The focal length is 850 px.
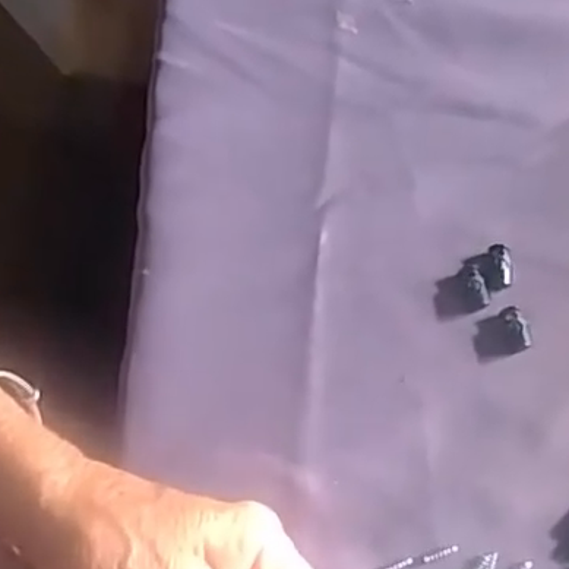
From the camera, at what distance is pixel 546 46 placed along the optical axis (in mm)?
452

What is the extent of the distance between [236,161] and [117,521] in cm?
20.1

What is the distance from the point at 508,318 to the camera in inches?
15.08

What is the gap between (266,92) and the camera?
444 millimetres

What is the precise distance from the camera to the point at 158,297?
0.392m

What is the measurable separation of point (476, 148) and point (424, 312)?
9.2 centimetres

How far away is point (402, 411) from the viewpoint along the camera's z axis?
1.203 ft

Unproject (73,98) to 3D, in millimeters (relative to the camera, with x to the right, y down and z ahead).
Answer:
(-183, -160, 812)

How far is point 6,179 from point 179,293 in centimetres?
48.7

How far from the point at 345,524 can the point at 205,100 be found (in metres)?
0.221

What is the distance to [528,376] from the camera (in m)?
0.372

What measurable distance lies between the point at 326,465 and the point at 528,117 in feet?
0.674

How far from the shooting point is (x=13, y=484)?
29.5 cm

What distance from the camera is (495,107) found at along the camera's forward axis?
0.435 meters

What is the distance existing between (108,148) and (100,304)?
0.482 feet

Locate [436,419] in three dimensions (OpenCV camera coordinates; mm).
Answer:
(67, 59, 364)

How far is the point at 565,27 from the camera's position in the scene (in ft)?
1.497

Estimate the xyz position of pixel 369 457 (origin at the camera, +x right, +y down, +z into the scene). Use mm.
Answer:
(37, 75, 359)
